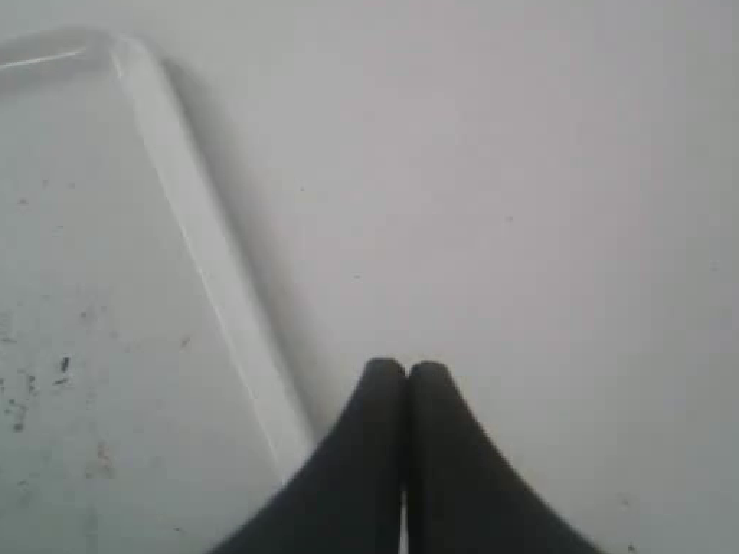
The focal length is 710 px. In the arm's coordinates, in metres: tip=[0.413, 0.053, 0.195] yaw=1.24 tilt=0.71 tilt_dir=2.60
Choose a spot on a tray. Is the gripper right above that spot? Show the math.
Tray: at (126, 419)
Going straight down, the gripper lands at: (314, 451)
Error right in the picture ≈ -0.075 m
Error up in the picture ≈ 0.011 m
Picture right, in the arm's axes = (cos(yaw), sin(yaw)) = (cos(1.24), sin(1.24)) = (0.325, 0.946)
Picture up, in the arm's axes = (-sin(yaw), cos(yaw)) = (-0.946, 0.325)
Move = error right × picture right + error up × picture up = -0.075 × (0.325, 0.946) + 0.011 × (-0.946, 0.325) = (-0.035, -0.067) m
New position = tip + move = (0.413, 0.053) + (-0.035, -0.067) = (0.378, -0.014) m
Length of the move = √((-0.035)² + (-0.067)²) = 0.076 m
Lined up (within 0.02 m)? 0.076 ≥ 0.02, so no
